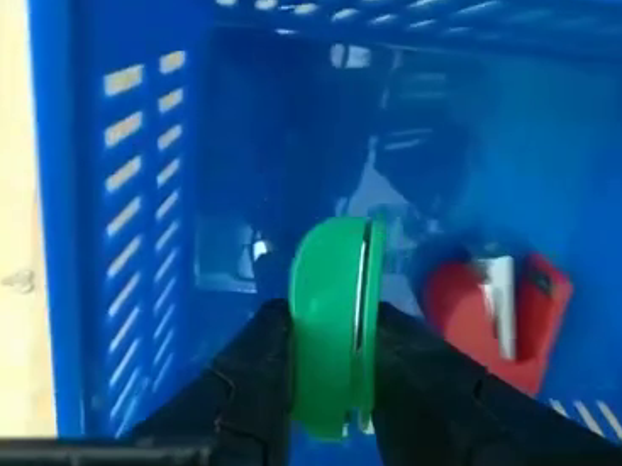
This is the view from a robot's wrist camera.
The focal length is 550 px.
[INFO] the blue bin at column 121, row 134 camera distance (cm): 8.0
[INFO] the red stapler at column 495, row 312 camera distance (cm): 13.0
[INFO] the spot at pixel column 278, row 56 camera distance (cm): 11.6
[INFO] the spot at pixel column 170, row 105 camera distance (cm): 10.2
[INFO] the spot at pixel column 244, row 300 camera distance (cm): 13.9
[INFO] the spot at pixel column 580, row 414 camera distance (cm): 15.4
